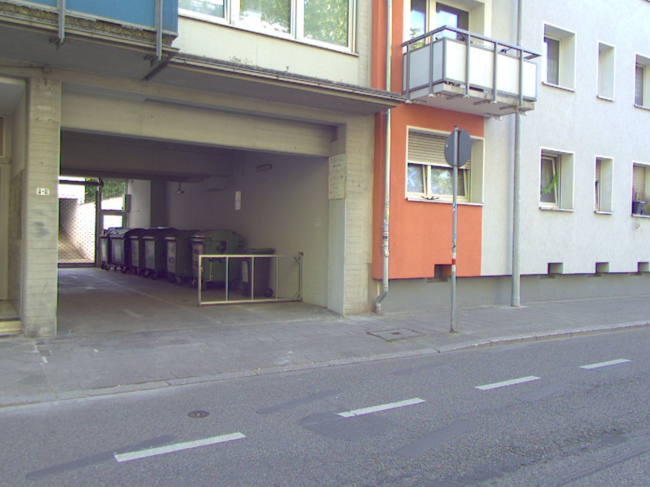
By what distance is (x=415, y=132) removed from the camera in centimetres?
1124

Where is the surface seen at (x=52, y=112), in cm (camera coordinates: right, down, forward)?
(-370, -171, 726)

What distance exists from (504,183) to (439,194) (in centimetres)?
170

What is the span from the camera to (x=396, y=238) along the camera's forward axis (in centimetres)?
1061

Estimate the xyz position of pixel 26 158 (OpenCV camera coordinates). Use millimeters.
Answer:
(-3977, -1084, 7101)

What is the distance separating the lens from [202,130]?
9.08m

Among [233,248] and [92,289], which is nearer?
[92,289]

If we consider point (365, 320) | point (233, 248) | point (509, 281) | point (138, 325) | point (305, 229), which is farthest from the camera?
point (233, 248)

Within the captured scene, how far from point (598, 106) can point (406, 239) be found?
710 cm

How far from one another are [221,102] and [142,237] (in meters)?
9.11

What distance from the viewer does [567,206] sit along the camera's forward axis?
13.6 m

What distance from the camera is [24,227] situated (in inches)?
281

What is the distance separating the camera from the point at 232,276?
1343 centimetres

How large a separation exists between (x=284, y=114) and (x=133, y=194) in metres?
12.2

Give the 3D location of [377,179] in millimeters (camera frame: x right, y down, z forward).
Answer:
(946, -1138, 10340)

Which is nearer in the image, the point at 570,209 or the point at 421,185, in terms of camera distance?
the point at 421,185

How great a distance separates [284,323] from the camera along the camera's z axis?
883 cm

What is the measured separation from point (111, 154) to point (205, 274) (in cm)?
349

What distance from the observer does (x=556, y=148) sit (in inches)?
536

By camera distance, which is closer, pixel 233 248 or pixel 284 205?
pixel 284 205

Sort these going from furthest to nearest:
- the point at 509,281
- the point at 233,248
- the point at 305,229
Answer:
the point at 233,248
the point at 509,281
the point at 305,229

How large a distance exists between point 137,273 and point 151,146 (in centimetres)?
448

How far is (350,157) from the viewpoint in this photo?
10.2m
